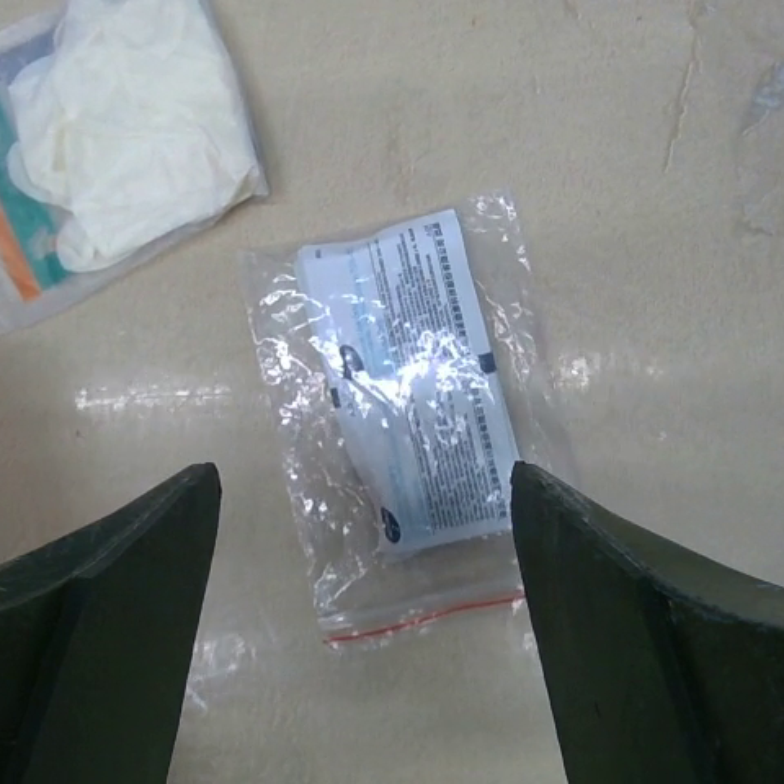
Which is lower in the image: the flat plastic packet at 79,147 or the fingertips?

The fingertips are lower in the image.

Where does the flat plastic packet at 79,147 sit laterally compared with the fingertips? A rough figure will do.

To line the gripper up with the flat plastic packet at 79,147, it needs to move 9 centimetres left.

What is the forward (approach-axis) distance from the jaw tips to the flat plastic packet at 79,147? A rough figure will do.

Along the tool axis, the flat plastic packet at 79,147 sits beyond the tool tip by 12 centimetres.

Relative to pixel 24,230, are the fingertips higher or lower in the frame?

In the frame, the fingertips appear lower than pixel 24,230.

